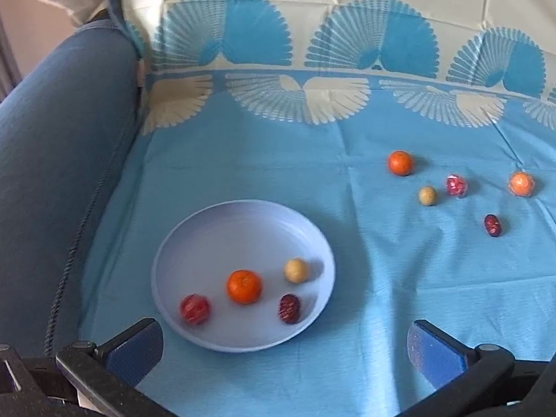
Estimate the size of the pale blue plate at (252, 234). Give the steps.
Physical size: about 19.9 cm
Edge pixels: (151, 276), (334, 276)
Apparent size = 334 - 151 = 183 px
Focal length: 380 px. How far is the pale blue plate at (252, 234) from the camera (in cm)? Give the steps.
Depth = focal length * physical size / apparent size = 380 * 19.9 / 183 = 41.3 cm
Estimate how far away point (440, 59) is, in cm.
67.5
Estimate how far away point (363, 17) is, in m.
0.62
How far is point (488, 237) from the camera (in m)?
0.46
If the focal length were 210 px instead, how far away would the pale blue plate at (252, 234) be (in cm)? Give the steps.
Depth = focal length * physical size / apparent size = 210 * 19.9 / 183 = 22.8 cm
